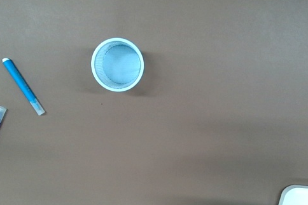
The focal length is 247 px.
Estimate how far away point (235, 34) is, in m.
0.499
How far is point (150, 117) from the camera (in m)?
0.548
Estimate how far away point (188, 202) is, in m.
0.610
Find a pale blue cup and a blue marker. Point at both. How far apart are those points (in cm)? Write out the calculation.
Pale blue cup: at (118, 65), depth: about 51.2 cm
Blue marker: at (23, 86), depth: about 51.7 cm
Difference in the image plane: about 20.5 cm
Depth difference = 51.7 - 51.2 = 0.5 cm
Total distance = sqrt(difference in the image plane^2 + depth difference^2) = sqrt(20.5^2 + 0.5^2) = 20.5 cm
